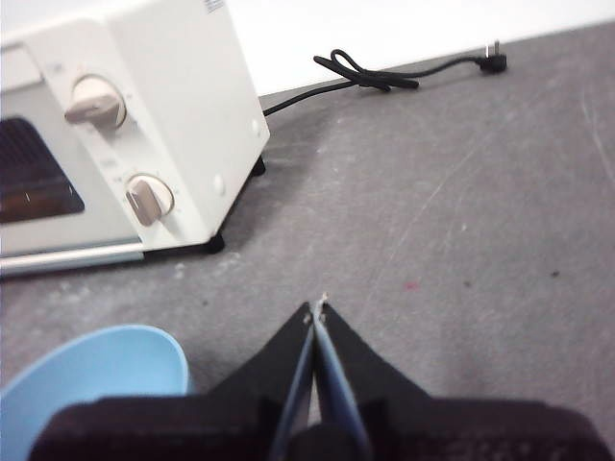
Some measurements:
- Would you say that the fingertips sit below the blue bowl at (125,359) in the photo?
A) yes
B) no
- B
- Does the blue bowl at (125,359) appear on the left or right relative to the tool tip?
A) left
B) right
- A
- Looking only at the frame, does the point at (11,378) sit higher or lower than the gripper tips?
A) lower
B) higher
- A
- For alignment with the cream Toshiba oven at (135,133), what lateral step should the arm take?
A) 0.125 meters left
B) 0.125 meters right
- A
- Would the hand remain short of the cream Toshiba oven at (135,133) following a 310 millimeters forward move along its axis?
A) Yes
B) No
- B
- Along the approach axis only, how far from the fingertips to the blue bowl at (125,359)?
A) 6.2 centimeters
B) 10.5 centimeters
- B
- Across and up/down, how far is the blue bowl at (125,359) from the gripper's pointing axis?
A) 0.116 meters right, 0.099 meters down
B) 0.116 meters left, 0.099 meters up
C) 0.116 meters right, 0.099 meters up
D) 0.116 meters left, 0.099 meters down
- D
